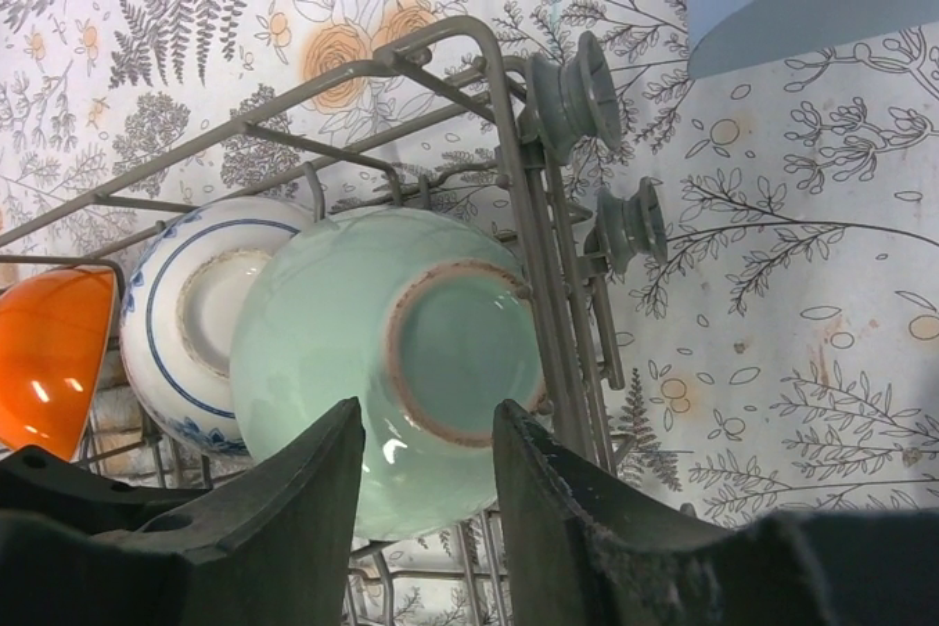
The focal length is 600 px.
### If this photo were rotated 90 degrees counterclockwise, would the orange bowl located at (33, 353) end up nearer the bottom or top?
Bottom

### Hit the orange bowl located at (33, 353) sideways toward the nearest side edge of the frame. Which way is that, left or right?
Left

